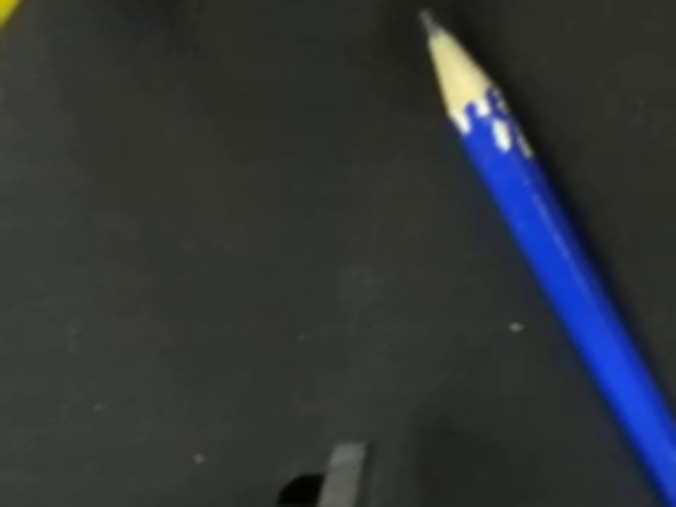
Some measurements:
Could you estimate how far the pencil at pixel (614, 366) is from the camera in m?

0.150 meters.

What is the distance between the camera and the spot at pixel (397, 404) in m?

0.165 meters.

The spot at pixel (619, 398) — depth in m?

0.153 meters.

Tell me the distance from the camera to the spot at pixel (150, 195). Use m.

0.160 meters.

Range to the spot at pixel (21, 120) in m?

0.160 meters.

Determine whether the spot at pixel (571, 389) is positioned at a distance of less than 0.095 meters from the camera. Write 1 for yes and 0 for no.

0

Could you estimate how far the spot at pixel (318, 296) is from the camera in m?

0.160 meters.

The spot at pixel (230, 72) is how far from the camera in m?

0.150 meters.

